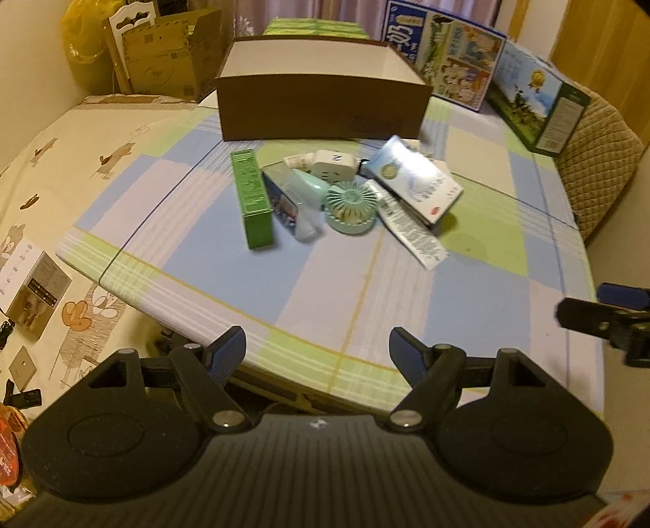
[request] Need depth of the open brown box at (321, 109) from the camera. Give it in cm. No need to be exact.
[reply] 43 centimeters.
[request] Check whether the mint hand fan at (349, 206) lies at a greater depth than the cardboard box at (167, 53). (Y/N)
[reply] N.
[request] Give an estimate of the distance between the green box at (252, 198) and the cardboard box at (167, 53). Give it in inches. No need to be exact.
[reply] roughly 44 inches
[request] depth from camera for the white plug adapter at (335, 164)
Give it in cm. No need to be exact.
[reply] The depth is 38 centimeters.
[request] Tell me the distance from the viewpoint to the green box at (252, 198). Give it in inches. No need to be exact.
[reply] I'd say 12 inches.
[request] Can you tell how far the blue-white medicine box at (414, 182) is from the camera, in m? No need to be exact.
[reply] Depth: 0.36 meters.
